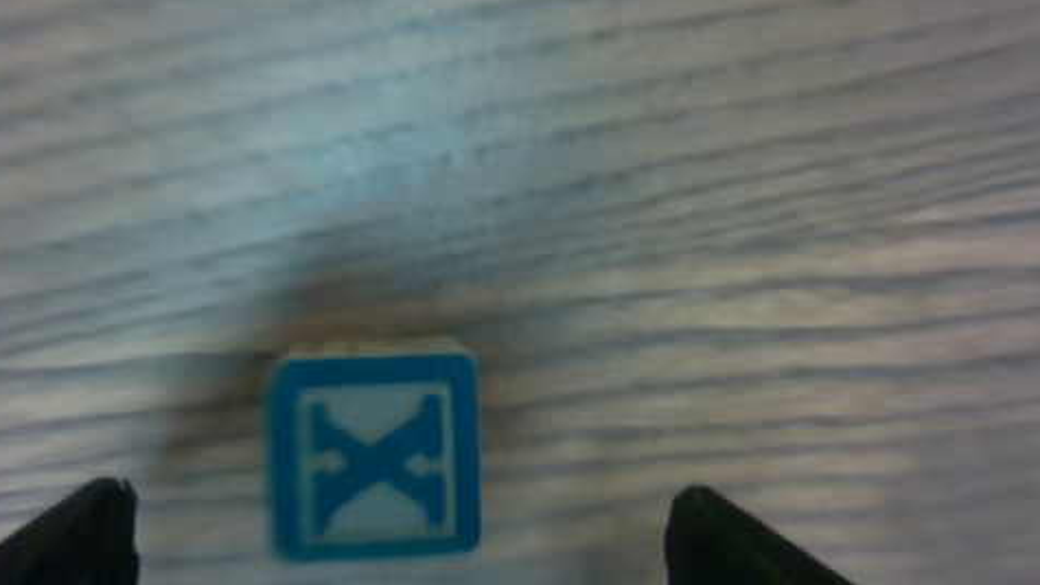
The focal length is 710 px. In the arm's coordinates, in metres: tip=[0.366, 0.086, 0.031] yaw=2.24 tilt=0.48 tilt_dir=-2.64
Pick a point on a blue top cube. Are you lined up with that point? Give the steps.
Blue top cube: pixel (373, 406)
Going straight down, the gripper lands at: (416, 504)
Offset right in the image: about -0.007 m
Offset up in the image: about 0.014 m
Image right, in the arm's axes = (cos(yaw), sin(yaw)) = (cos(2.24), sin(2.24)) = (-0.620, 0.784)
Image up, in the arm's axes = (-sin(yaw), cos(yaw)) = (-0.784, -0.620)
Move = offset right * image right + offset up * image up = -0.007 * (-0.620, 0.784) + 0.014 * (-0.784, -0.620) = (-0.007, -0.014) m
Goal = tip + move = (0.366, 0.086) + (-0.007, -0.014) = (0.359, 0.072) m
Distance to move = sqrt((-0.007)^2 + (-0.014)^2) = 0.016 m
Lined up (within 0.02 m)? 0.016 < 0.02, so yes
